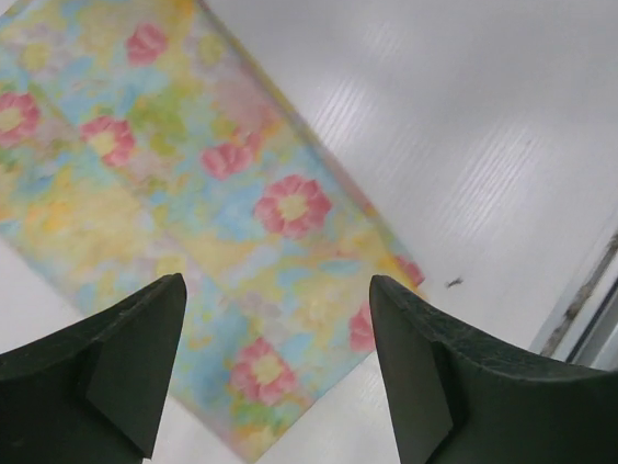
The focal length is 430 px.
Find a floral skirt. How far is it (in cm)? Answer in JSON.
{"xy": [215, 185], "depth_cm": 32.2}
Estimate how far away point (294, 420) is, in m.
0.319
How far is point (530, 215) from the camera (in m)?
0.310
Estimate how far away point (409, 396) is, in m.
0.100
